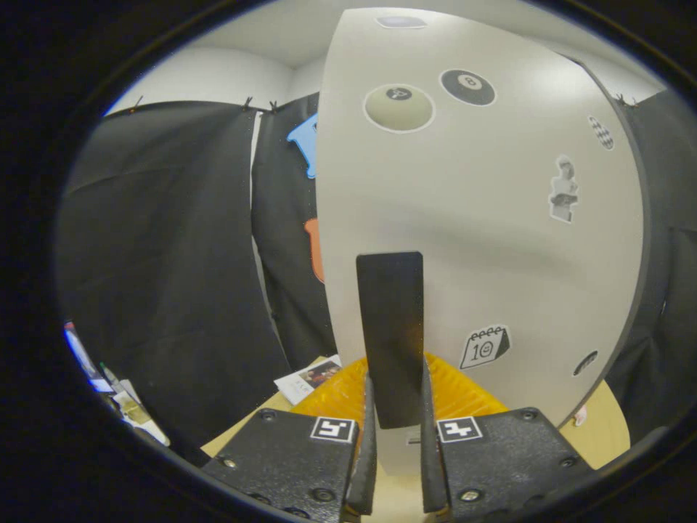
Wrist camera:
How much distance lies between the white shoe cabinet door at column 483, row 240 and point column 398, row 329, point to point? Measure in centimetres. Answer: 10.3 centimeters
Which is the far one, the white shoe cabinet door at column 483, row 240 or the orange ribbed mat at column 465, row 396? Answer: the white shoe cabinet door
Compute the depth of point column 398, row 329 in camera coordinates. Measure in centimetres. Answer: 12.3 centimeters
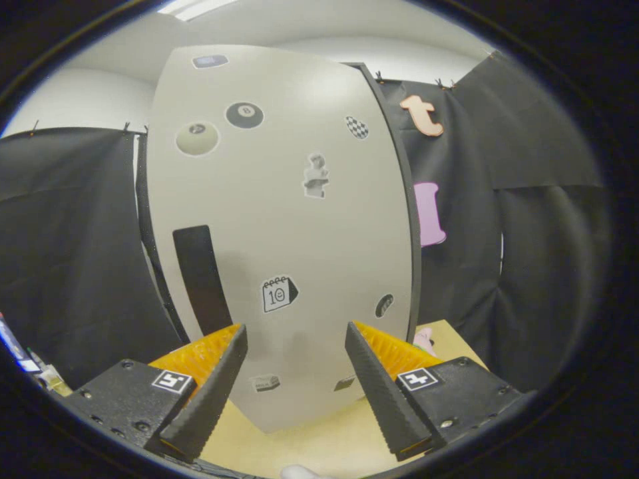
How much distance lies between point column 457, row 226 and point column 229, row 229, point to point? Measure in centimetres. Answer: 91.5 centimeters
Which is the far one, point column 318, row 187 or point column 457, row 226? Answer: point column 457, row 226
Compute the depth of point column 399, row 378 in camera coordinates. Measure in centimetres. Answer: 7.3 centimeters
